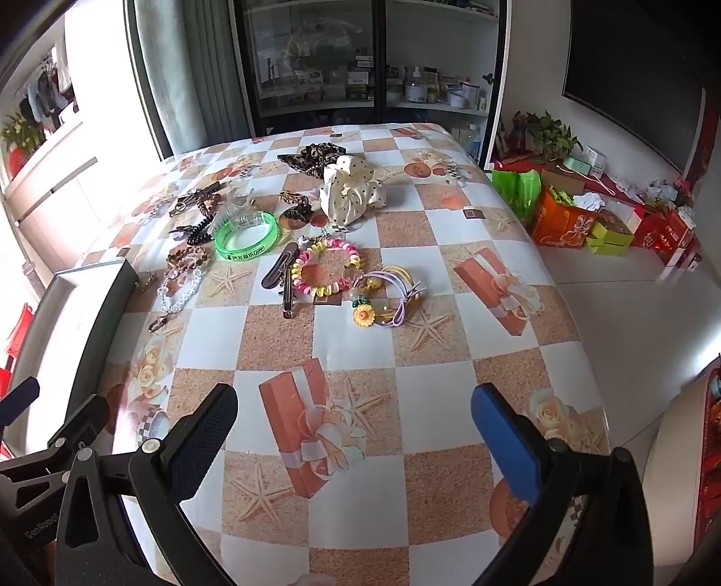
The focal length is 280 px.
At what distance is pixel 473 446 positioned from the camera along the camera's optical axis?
0.529 feet

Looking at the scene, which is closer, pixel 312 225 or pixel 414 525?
pixel 414 525

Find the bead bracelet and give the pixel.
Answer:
(327, 268)

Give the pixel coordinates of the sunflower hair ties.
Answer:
(388,298)

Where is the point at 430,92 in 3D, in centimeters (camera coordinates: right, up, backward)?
(28.8, 80.5, -77.6)

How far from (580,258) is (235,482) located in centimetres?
156.0

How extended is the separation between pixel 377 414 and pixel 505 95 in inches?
58.90

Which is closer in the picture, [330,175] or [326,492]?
[326,492]

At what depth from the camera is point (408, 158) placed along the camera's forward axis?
40.8 centimetres

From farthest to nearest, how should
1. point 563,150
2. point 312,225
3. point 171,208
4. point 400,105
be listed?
point 563,150 → point 400,105 → point 171,208 → point 312,225

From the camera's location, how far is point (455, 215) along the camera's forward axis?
304 mm

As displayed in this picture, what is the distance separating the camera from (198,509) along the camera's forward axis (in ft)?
0.451

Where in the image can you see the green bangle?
(247,237)

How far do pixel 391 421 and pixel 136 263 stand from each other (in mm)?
378

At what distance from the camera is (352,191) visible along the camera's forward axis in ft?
0.955

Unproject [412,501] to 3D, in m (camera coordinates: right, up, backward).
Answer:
(0.038, -0.124, -0.144)

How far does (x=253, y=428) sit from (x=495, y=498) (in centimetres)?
17.9

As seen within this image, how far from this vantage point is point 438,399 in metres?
0.185

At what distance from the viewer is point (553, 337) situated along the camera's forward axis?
0.650 ft

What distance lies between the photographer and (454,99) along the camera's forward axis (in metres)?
0.781
